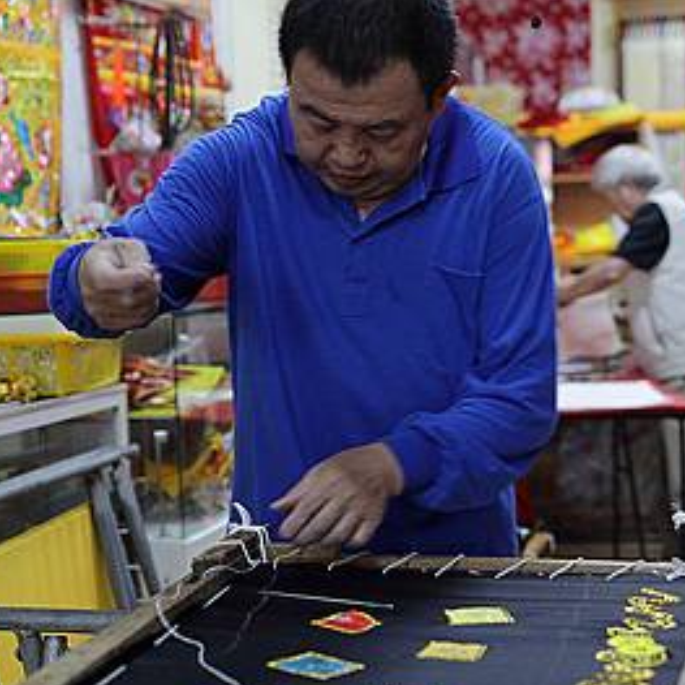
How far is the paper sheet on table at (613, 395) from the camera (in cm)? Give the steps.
Opposite edges: (556, 400), (670, 398)
Real size ≈ 38.7 cm
Size in pixels = √((670 − 556)² + (400 − 398)²) = 114 px
Focal length ≈ 1530 px
Distance = focal length × real size / size in pixels = 1530 × 38.7 / 114 = 519.4 cm
